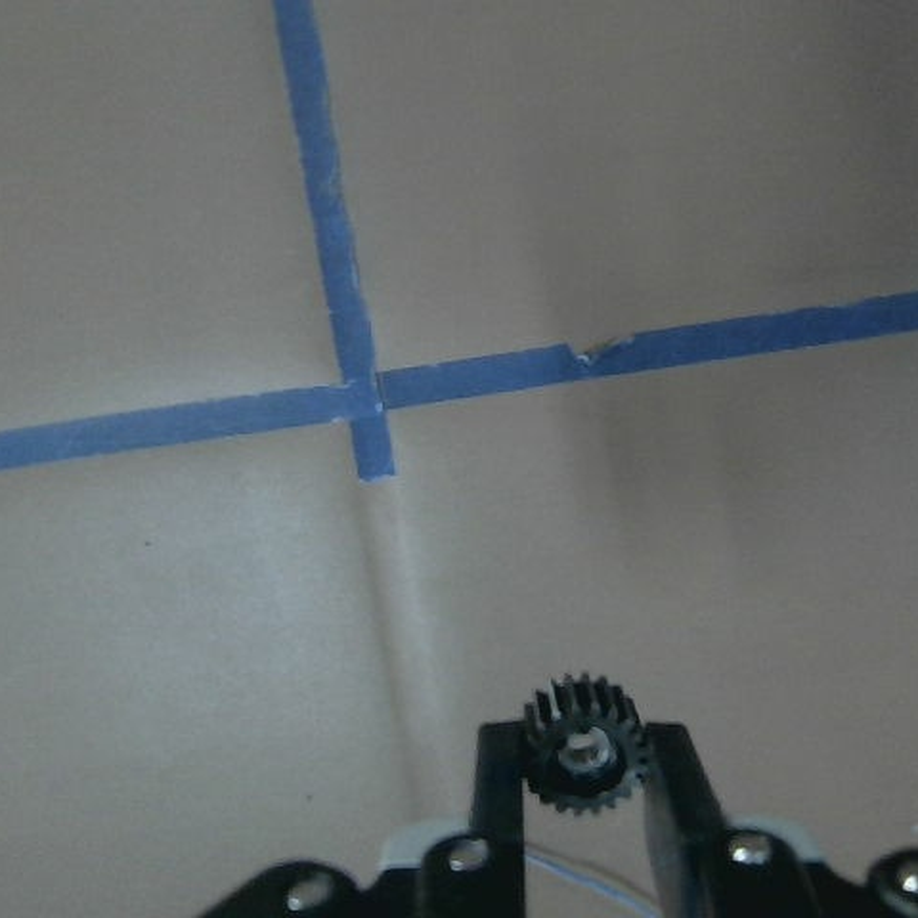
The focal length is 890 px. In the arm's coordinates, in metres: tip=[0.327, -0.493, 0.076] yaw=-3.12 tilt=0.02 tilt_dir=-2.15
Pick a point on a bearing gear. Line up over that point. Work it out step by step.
Bearing gear: pixel (578, 739)
Spot straight below the gripper: (581, 779)
Offset right in the picture ≈ -0.001 m
Offset up in the picture ≈ 0.011 m
Picture right, in the arm's axes = (cos(yaw), sin(yaw)) = (cos(-3.12), sin(-3.12)) = (-1.000, -0.022)
Picture up, in the arm's axes = (-sin(yaw), cos(yaw)) = (0.022, -1.000)
Move = offset right · picture right + offset up · picture up = -0.001 · (-1.000, -0.022) + 0.011 · (0.022, -1.000) = (0.001, -0.011) m
New position = tip + move = (0.327, -0.493) + (0.001, -0.011) = (0.328, -0.504) m
Distance to move = √(0.001² + (-0.011)²) = 0.011 m
Lined up before moving (within 0.02 m)? 0.011 < 0.02, so yes
